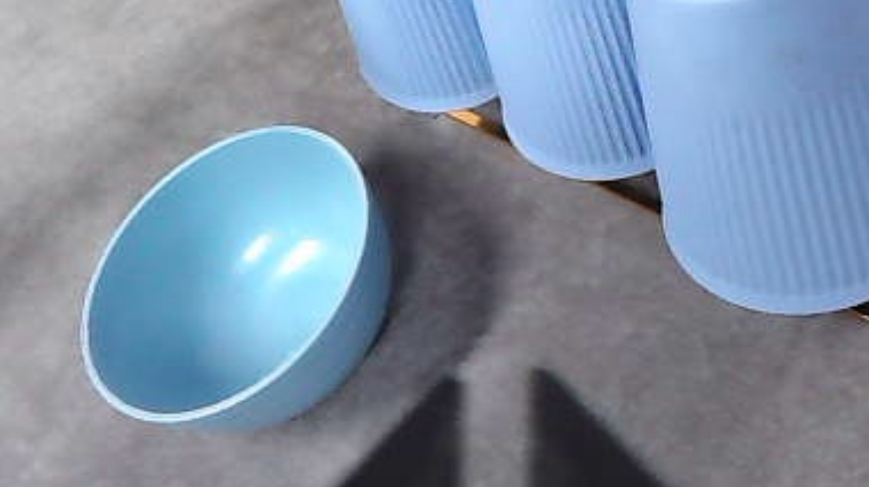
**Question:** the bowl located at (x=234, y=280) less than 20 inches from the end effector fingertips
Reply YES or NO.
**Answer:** YES

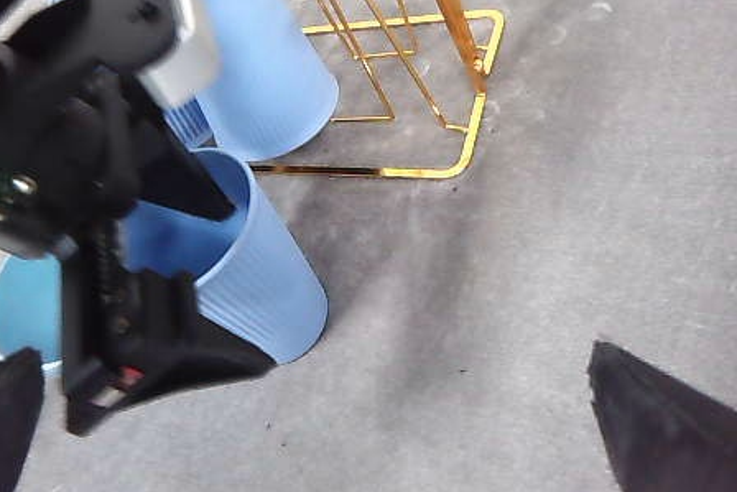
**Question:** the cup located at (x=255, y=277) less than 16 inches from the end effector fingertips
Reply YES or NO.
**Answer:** YES

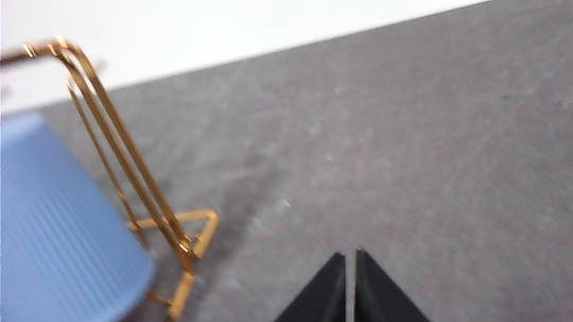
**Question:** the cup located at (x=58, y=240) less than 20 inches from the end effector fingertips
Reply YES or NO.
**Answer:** YES

